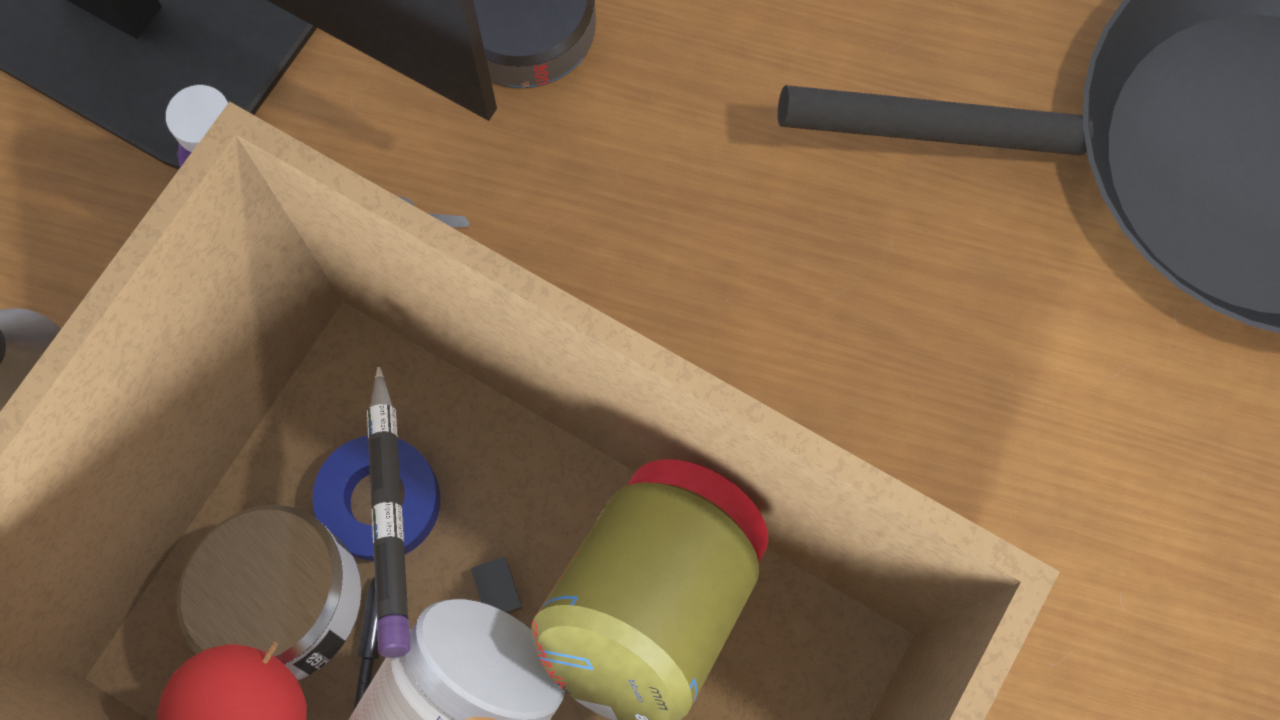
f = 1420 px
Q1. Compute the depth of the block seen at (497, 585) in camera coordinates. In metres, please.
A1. 0.737 m

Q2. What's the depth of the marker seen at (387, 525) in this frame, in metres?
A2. 0.627 m

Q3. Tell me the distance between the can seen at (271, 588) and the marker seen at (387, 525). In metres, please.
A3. 0.098 m

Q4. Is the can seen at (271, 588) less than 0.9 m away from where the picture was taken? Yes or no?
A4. yes

